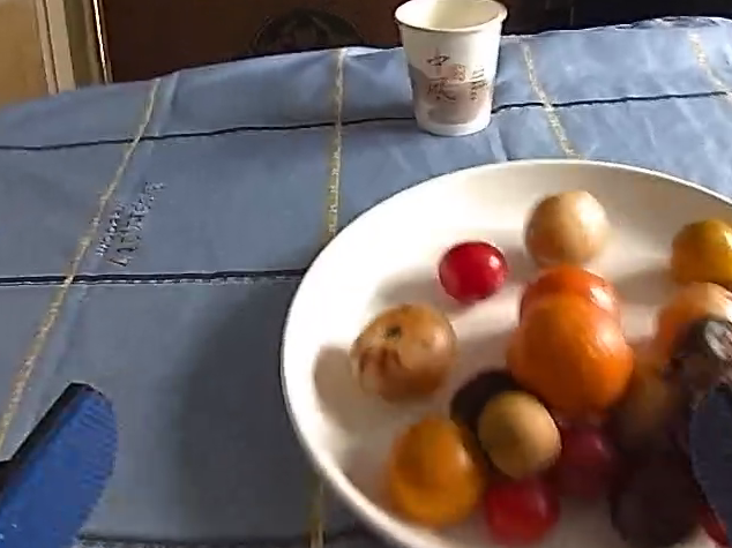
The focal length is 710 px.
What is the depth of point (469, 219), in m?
0.380
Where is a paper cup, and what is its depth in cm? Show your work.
Pixel: (454, 36)
Edge pixels: (408, 65), (495, 65)
Size in pixels = 495 - 408 = 87 px
Physical size: about 5.9 cm
Depth = focal length * physical size / size in pixels = 710 * 5.9 / 87 = 48.1 cm
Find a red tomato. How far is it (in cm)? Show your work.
Pixel: (472, 270)
Edge pixels: (440, 283), (505, 258)
Size in pixels = sqrt((505 - 440)^2 + (283 - 258)^2) = 70 px
Physical size: about 3.3 cm
Depth = focal length * physical size / size in pixels = 710 * 3.3 / 70 = 33.5 cm
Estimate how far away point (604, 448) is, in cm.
23.8
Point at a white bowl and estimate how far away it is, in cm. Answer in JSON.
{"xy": [383, 264], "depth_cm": 35.1}
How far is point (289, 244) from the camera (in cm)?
40.5
